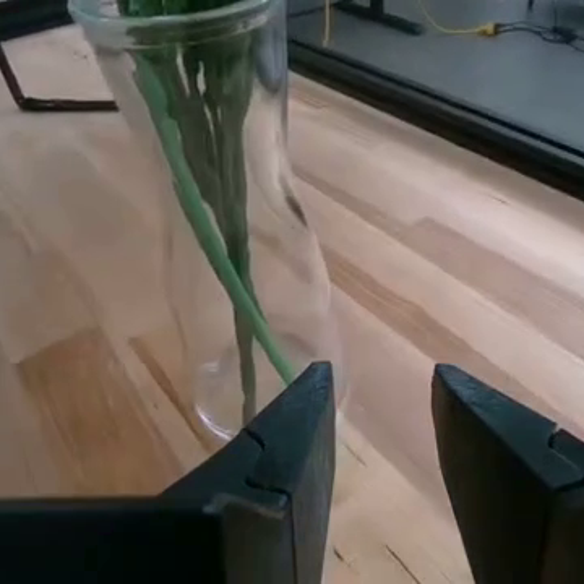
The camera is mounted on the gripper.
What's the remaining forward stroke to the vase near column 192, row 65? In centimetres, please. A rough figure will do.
Approx. 2 centimetres.
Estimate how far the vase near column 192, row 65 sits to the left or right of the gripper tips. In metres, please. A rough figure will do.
It comes to 0.04 metres left.
